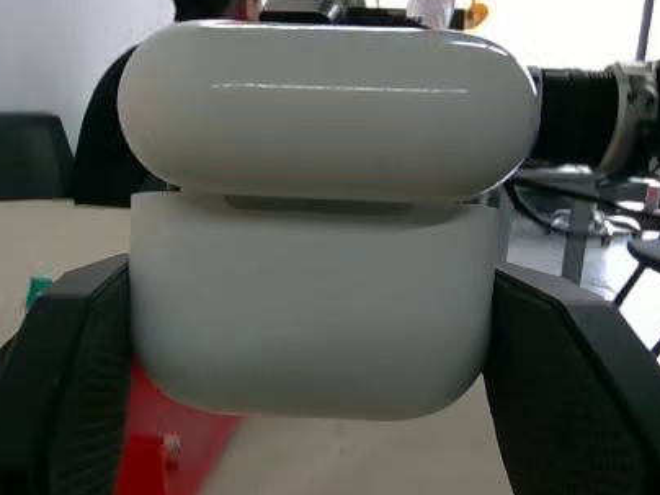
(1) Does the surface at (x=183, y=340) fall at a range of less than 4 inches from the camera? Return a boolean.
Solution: True
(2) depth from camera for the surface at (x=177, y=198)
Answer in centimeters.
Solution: 8.5 centimeters.
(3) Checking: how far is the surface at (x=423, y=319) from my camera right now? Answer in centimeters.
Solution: 8.5 centimeters.
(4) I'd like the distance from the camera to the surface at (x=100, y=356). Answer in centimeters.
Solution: 7.4 centimeters.
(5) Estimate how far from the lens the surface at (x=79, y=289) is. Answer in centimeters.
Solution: 7.7 centimeters.
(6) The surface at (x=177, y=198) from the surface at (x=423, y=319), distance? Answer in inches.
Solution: 1.4 inches.
